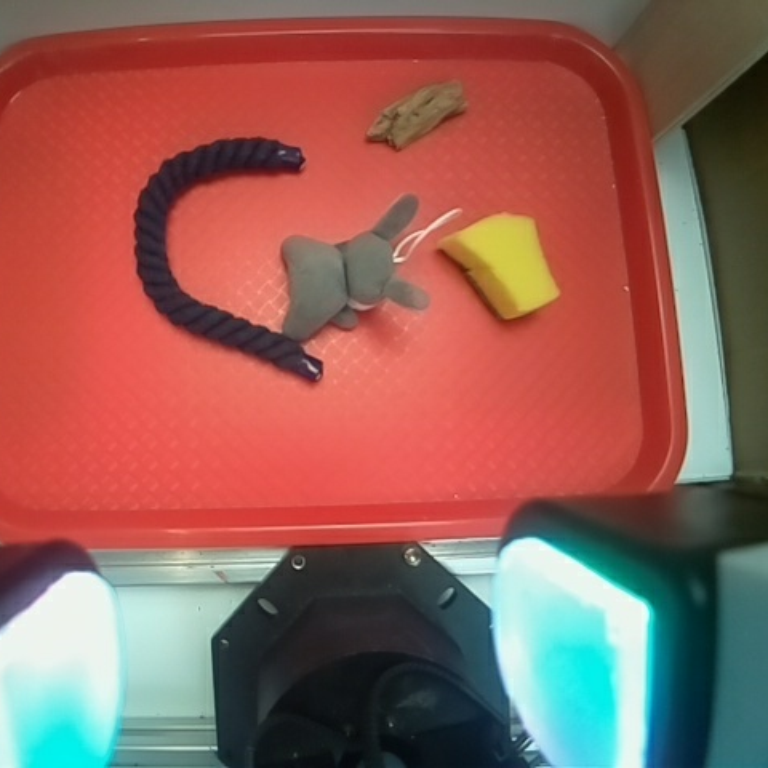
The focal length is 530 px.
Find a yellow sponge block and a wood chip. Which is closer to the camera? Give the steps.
Yellow sponge block: pixel (504, 264), depth: about 27.6 cm
Wood chip: pixel (416, 114), depth: about 30.4 cm
Depths: 27.6 < 30.4
Closer: yellow sponge block
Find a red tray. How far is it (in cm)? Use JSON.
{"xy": [303, 464], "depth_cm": 29.3}
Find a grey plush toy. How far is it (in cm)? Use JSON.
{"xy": [343, 280], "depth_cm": 27.2}
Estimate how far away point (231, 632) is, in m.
0.268
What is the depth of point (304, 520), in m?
0.282
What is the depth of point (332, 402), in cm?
29.6
